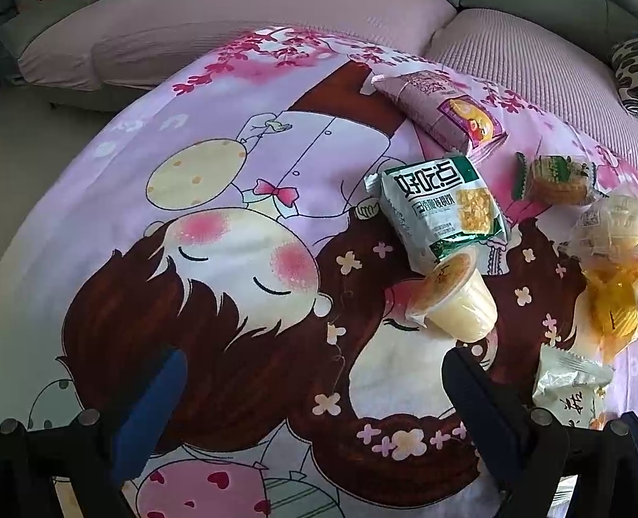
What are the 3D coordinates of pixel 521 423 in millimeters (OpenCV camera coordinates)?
(52, 42, 63)

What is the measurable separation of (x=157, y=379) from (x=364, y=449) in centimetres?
9.5

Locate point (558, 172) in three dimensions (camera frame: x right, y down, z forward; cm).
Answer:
(17.6, -6.3, 18.2)

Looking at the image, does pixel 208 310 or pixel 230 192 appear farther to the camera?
pixel 230 192

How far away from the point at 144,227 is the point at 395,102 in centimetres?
19.6

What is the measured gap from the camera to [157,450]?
11.7cm

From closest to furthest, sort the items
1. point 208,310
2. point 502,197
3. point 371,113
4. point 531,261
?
point 208,310, point 531,261, point 502,197, point 371,113

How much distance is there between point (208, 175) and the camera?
18.5cm

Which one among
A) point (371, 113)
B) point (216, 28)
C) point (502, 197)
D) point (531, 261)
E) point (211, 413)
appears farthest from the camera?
point (216, 28)

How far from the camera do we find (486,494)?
0.359ft

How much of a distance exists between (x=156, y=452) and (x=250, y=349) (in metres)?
0.071

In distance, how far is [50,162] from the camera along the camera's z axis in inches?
33.38

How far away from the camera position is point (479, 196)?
16.6 cm

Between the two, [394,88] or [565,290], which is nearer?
[565,290]

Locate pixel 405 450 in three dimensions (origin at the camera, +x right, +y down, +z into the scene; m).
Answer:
(0.040, 0.087, 0.125)

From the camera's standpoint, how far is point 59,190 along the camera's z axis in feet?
0.606

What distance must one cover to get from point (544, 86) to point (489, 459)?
1.472 ft

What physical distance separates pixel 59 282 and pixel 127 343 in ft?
0.232

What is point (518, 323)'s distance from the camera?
0.154 metres

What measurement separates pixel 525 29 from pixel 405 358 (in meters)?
0.736

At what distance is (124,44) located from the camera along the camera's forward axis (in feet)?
1.613

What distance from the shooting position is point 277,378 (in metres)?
0.140

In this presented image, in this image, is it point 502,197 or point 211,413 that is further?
point 502,197
